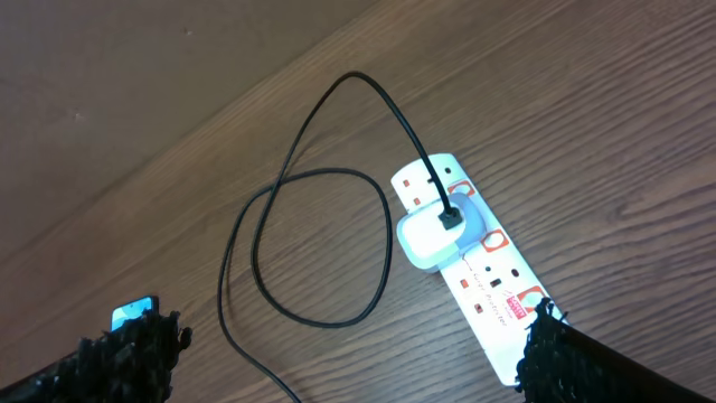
What depth would a depth sensor at the camera report for the white adapter near (431,234)? No need to be exact.
about 299 mm
What depth would a depth sensor at the camera report for pixel (576,345)? No need to be exact.
about 75 mm
What depth would a depth sensor at the camera report for pixel (285,91)? No need to be exact.
about 505 mm
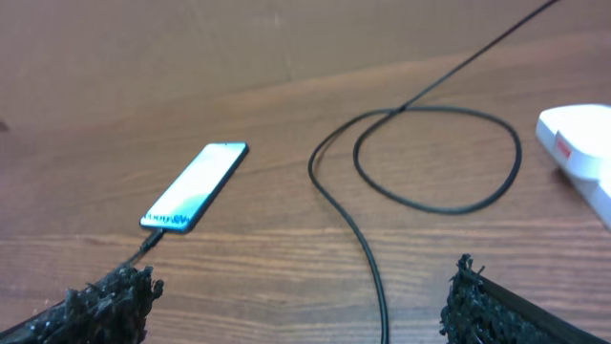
What depth would a depth sensor at the camera report for pixel (21,242)? No need to be exact.
about 404 mm
What depth would a depth sensor at the camera report for pixel (489,72)? No need to be exact.
about 446 mm
What depth would a depth sensor at the camera report for the phone near (194,186)? No need to be exact.
about 392 mm
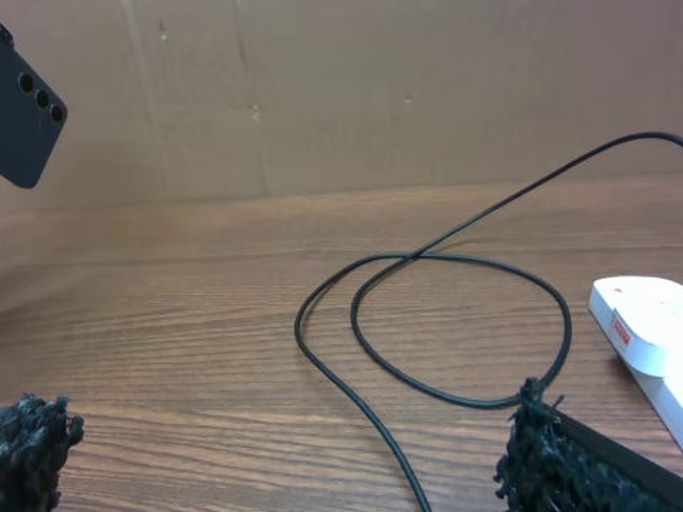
What depth would a depth sensor at the camera report for pixel (295,196)? No need to be exact.
about 635 mm
What depth would a depth sensor at the camera report for pixel (456,111)? No need to be exact.
about 577 mm
What depth would a depth sensor at the camera report for pixel (554,157)? No need to be exact.
about 597 mm
